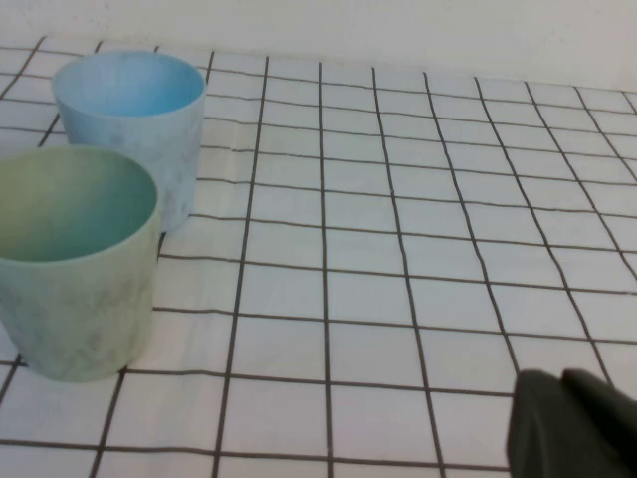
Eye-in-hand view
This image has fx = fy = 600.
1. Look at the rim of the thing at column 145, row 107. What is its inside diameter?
73mm
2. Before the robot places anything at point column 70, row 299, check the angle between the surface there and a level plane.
83 degrees
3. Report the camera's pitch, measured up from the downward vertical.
50 degrees
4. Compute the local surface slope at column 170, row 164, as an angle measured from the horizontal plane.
84 degrees
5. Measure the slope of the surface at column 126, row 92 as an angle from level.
71 degrees
